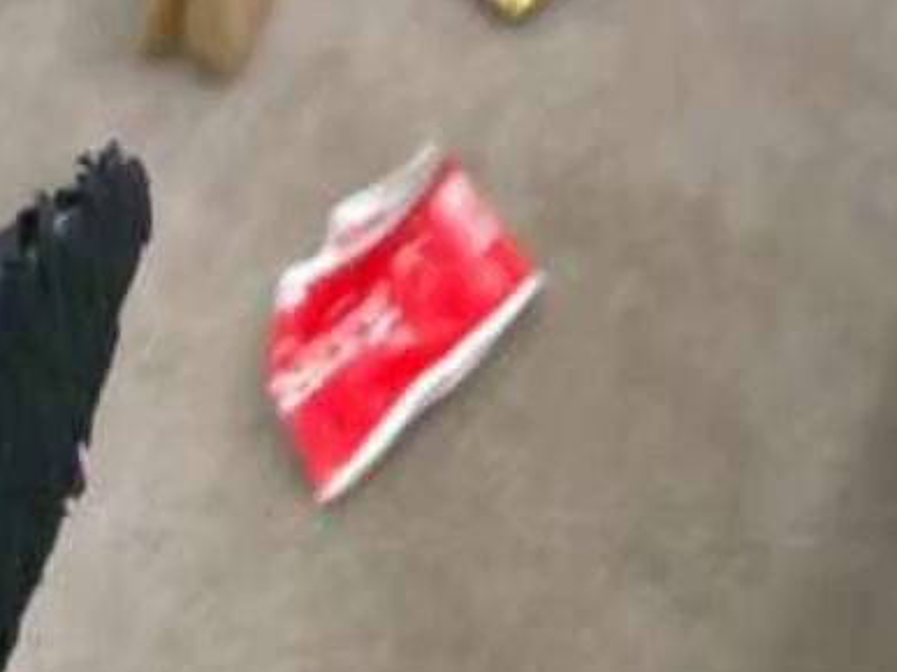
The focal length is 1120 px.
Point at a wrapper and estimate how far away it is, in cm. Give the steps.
Location: (397, 316)
Edges: (278, 415), (489, 204)
Apparent size = √((489 - 278)² + (415 - 204)²) = 298 px
Real size ≈ 15.8 cm
Distance from the camera = focal length · real size / apparent size = 1120 · 15.8 / 298 = 59.4 cm
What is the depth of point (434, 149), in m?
0.703
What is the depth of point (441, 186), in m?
0.640
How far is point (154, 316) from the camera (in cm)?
59.5
